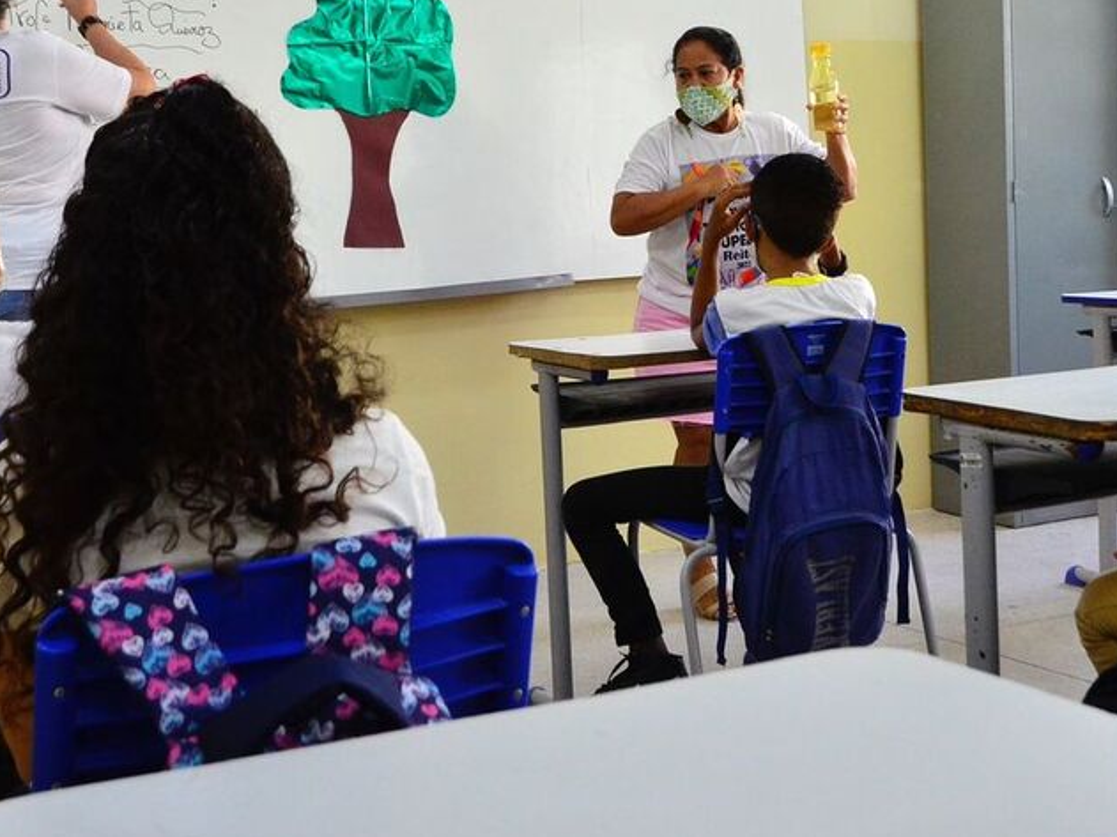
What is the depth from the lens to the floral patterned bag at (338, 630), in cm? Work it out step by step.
Edge pixels: (64, 606), (416, 546)
True size across the line of sight ≈ 28.4 cm
Size in pixels = √((416 - 64)² + (606 - 546)²) = 357 px
Focal length ≈ 1630 px
Depth = focal length × true size / size in pixels = 1630 × 28.4 / 357 = 129.7 cm
